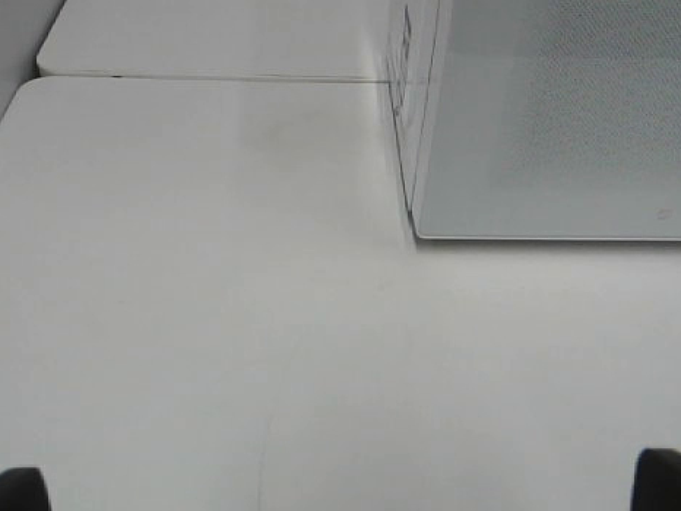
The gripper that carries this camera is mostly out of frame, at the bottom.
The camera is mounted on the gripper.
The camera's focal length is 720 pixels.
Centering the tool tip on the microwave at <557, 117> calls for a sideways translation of 0.145 m to the right.
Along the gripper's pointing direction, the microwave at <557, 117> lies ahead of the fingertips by 0.366 m.
